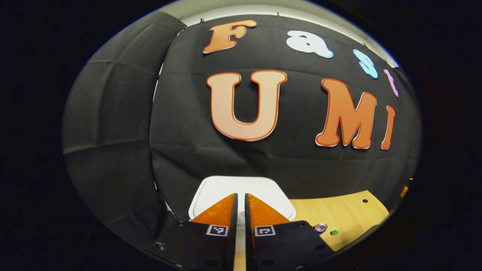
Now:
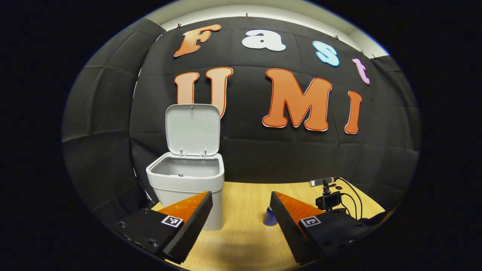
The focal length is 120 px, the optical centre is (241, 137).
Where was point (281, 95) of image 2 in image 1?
[336, 110]
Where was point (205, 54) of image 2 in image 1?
[245, 52]
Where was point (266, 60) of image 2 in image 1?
[317, 67]
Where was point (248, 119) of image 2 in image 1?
[301, 136]
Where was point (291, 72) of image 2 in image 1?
[345, 84]
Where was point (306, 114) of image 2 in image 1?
[356, 132]
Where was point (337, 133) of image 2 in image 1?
[375, 149]
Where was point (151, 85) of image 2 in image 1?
[176, 86]
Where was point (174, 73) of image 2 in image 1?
[206, 73]
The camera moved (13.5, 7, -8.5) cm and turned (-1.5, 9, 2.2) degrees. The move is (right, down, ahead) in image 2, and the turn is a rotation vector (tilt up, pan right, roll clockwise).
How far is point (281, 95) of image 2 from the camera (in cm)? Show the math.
In image 1: (336, 110)
Lens distortion: too large to triangulate
Estimated depth ≈ 50.6 cm
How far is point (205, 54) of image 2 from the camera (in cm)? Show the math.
In image 1: (245, 52)
Lens distortion: too large to triangulate
Estimated depth ≈ 49.6 cm
